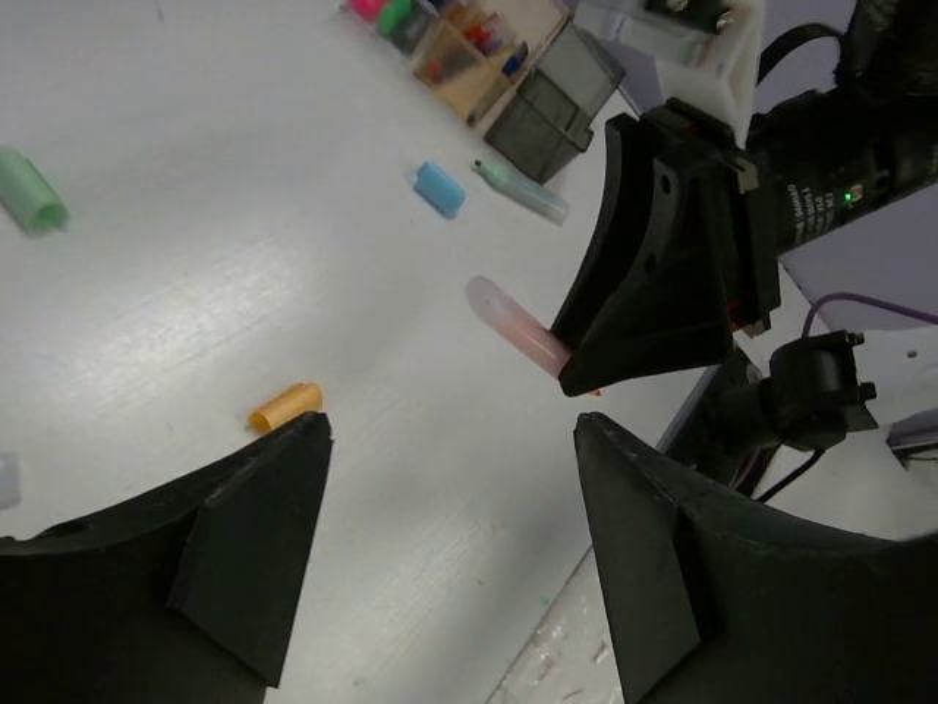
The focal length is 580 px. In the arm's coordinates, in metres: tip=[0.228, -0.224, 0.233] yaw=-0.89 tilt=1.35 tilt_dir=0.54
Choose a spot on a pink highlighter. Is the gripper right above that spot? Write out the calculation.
Pink highlighter: at (500, 311)
Where the gripper would land: (262, 527)
Error right in the picture ≈ 0.055 m
Error up in the picture ≈ 0.074 m
Picture right, in the arm's axes = (cos(yaw), sin(yaw)) = (cos(-0.89), sin(-0.89)) = (0.629, -0.777)
Picture up, in the arm's axes = (-sin(yaw), cos(yaw)) = (0.777, 0.629)
Move = error right · picture right + error up · picture up = 0.055 · (0.629, -0.777) + 0.074 · (0.777, 0.629) = (0.092, 0.004) m
Target = tip + move = (0.228, -0.224) + (0.092, 0.004) = (0.320, -0.220) m
Length of the move = √(0.092² + 0.004²) = 0.092 m
Lined up (within 0.02 m)? 0.092 ≥ 0.02, so no
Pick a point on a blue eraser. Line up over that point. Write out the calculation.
Blue eraser: at (437, 187)
Where the gripper would land: (262, 527)
Error right in the picture ≈ 0.097 m
Error up in the picture ≈ 0.271 m
Picture right, in the arm's axes = (cos(yaw), sin(yaw)) = (cos(-0.89), sin(-0.89)) = (0.629, -0.777)
Picture up, in the arm's axes = (-sin(yaw), cos(yaw)) = (0.777, 0.629)
Move = error right · picture right + error up · picture up = 0.097 · (0.629, -0.777) + 0.271 · (0.777, 0.629) = (0.272, 0.095) m
Target = tip + move = (0.228, -0.224) + (0.272, 0.095) = (0.500, -0.129) m
Length of the move = √(0.272² + 0.095²) = 0.288 m
Lined up already (within 0.02 m)? 0.288 ≥ 0.02, so no
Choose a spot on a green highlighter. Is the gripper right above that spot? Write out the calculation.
Green highlighter: at (27, 194)
Where the gripper would land: (262, 527)
Error right in the picture ≈ -0.149 m
Error up in the picture ≈ 0.161 m
Picture right, in the arm's axes = (cos(yaw), sin(yaw)) = (cos(-0.89), sin(-0.89)) = (0.629, -0.777)
Picture up, in the arm's axes = (-sin(yaw), cos(yaw)) = (0.777, 0.629)
Move = error right · picture right + error up · picture up = -0.149 · (0.629, -0.777) + 0.161 · (0.777, 0.629) = (0.031, 0.217) m
Target = tip + move = (0.228, -0.224) + (0.031, 0.217) = (0.259, -0.007) m
Length of the move = √(0.031² + 0.217²) = 0.219 m
Lined up (within 0.02 m)? 0.219 ≥ 0.02, so no
